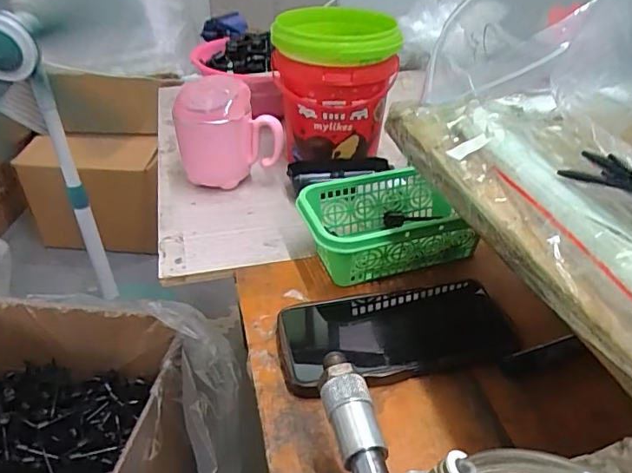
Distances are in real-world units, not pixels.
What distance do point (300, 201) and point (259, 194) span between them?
122 millimetres

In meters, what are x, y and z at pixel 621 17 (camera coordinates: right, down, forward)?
(0.150, -0.107, 0.249)

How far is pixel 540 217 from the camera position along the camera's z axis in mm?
242

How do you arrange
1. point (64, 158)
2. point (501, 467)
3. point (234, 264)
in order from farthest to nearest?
1. point (64, 158)
2. point (234, 264)
3. point (501, 467)

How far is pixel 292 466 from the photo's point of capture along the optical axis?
28.8cm

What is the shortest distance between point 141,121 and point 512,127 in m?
0.937

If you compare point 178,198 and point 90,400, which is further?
point 90,400

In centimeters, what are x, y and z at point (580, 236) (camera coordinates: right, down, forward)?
(11.6, 0.0, 21.9)

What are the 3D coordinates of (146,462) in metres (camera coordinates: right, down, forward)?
(-0.211, 0.281, 0.623)

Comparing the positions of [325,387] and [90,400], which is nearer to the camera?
[325,387]

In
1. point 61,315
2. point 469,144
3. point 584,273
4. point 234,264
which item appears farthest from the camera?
point 61,315

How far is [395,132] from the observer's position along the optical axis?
1.214 ft

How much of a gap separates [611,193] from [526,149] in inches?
2.02

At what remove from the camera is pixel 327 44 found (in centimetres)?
47.6

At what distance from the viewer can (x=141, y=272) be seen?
65.42 inches

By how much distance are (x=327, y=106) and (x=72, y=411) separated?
61.9 centimetres

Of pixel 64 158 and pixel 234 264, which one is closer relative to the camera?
pixel 234 264

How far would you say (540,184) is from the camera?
0.255m

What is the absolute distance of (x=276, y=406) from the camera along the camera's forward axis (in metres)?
0.324

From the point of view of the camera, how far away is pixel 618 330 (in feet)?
0.606

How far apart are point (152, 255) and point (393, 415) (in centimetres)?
142.9

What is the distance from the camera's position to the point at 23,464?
71.6 cm

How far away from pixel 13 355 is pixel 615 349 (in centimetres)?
94.9
